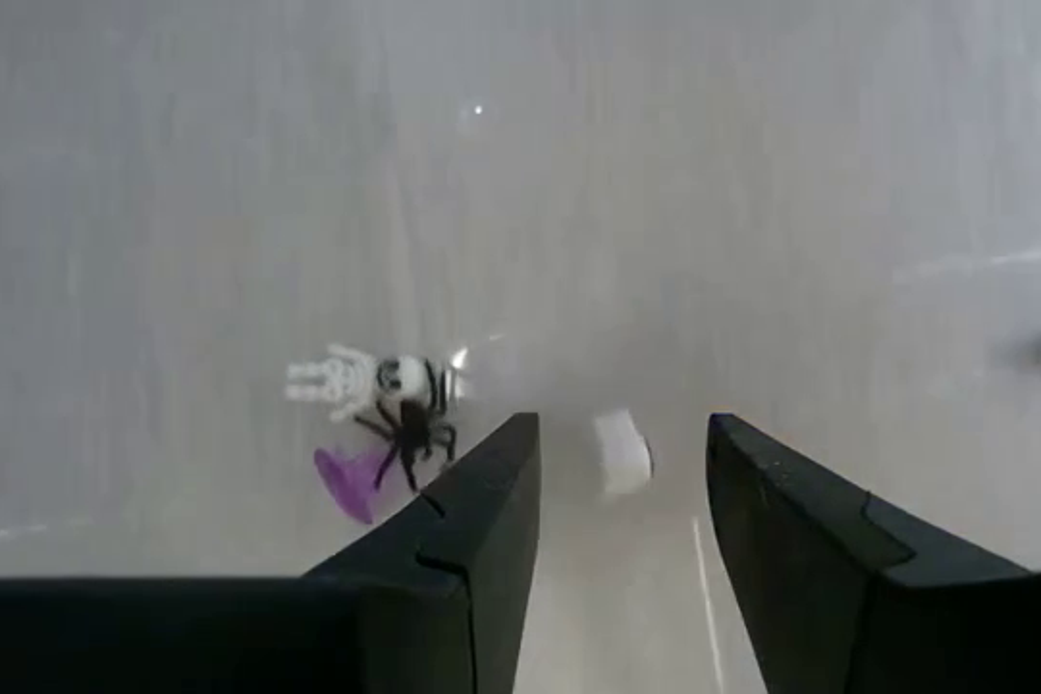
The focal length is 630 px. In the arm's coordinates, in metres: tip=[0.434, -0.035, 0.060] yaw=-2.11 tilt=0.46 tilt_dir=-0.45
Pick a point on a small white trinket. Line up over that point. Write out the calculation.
Small white trinket: pixel (623, 452)
Spot straight below the gripper: (628, 437)
Error right in the image ~ -0.002 m
Error up in the image ~ -0.003 m
Image right, in the arm's axes = (cos(yaw), sin(yaw)) = (cos(-2.11), sin(-2.11)) = (-0.513, -0.858)
Image up, in the arm's axes = (-sin(yaw), cos(yaw)) = (0.858, -0.513)
Move = error right * image right + error up * image up = -0.002 * (-0.513, -0.858) + (-0.003) * (0.858, -0.513) = (-0.002, 0.003) m
Target = tip + move = (0.434, -0.035) + (-0.002, 0.003) = (0.432, -0.032) m
Distance to move = sqrt((-0.002)**2 + 0.003**2) = 0.004 m
Lined up to begin with (within 0.02 m)? 0.004 < 0.02, so yes
